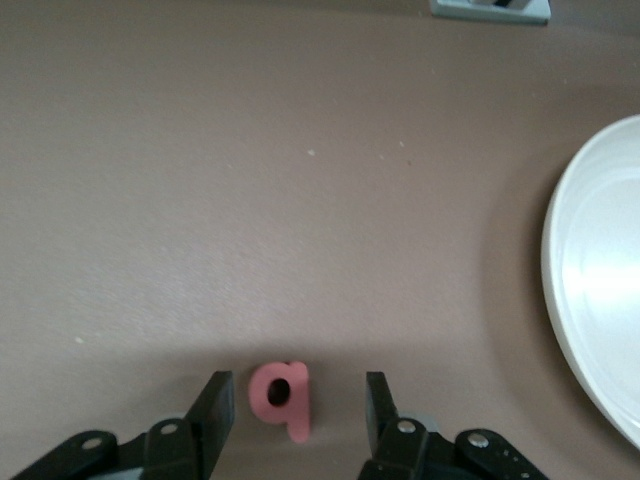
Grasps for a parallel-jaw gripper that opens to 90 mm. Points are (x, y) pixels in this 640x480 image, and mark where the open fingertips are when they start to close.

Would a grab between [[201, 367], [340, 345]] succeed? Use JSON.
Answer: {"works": false, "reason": "slips"}

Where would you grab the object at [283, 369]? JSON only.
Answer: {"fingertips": [[223, 427], [338, 371]]}

